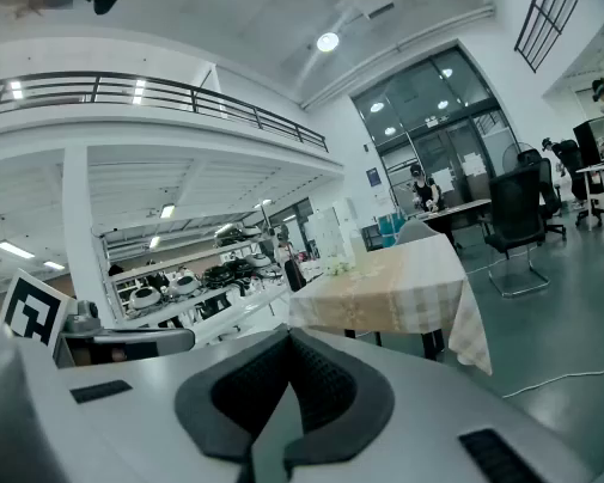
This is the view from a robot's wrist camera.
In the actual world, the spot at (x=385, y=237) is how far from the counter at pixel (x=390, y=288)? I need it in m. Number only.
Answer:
3.62
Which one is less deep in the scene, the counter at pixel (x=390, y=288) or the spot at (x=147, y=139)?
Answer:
counter at pixel (x=390, y=288)
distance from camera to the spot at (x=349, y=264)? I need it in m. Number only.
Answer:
1.00
